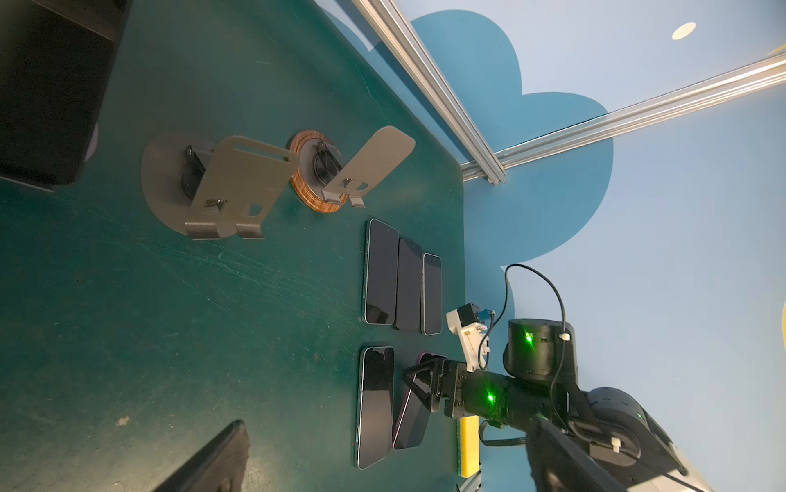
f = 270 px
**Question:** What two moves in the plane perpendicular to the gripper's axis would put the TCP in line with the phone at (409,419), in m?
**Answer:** Right: 0.041 m and down: 0.307 m

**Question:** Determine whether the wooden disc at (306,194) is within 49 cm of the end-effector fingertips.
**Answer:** Yes

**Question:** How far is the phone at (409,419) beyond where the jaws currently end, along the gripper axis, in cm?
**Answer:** Roughly 23.5 cm

